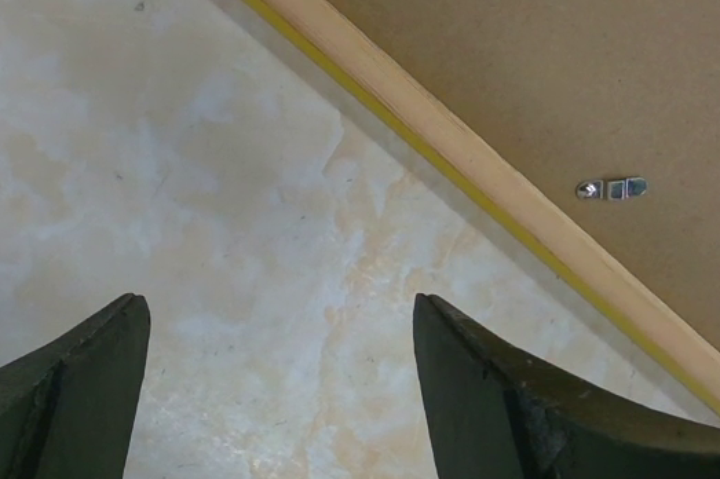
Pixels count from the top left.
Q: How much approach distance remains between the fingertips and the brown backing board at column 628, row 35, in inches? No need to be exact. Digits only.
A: 5
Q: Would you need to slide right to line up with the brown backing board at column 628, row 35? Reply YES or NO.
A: YES.
